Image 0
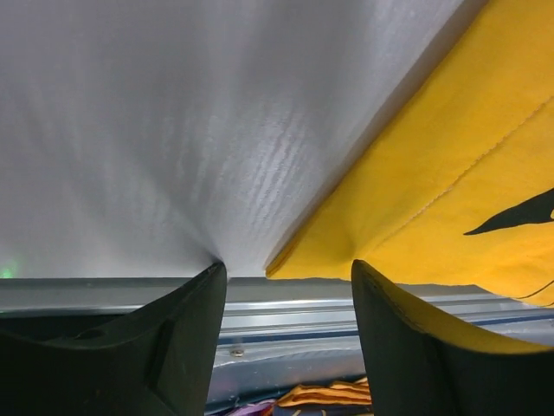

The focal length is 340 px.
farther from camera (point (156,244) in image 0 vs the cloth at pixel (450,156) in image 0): point (156,244) in image 0
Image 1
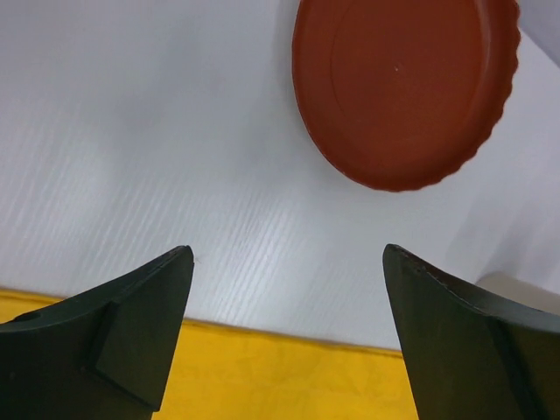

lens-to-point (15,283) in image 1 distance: 19.8 cm
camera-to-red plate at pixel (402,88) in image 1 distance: 23.8 cm
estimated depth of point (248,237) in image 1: 23.5 cm
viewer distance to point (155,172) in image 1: 20.5 cm
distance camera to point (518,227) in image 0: 14.4 cm
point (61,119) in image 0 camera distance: 7.0 cm
